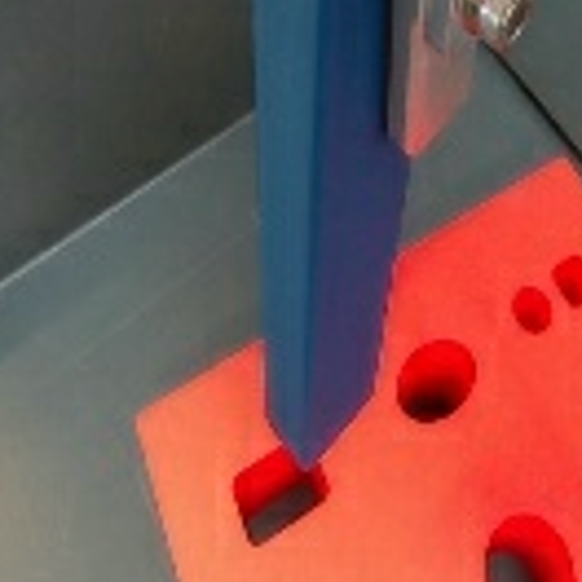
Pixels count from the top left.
nearest pick (the spot at pixel (41, 478), the spot at pixel (575, 412)) = spot at pixel (575, 412)
depth to the spot at pixel (438, 403) (cm) = 33
direct distance the spot at pixel (575, 412)–the spot at pixel (421, 399) (cm) = 7
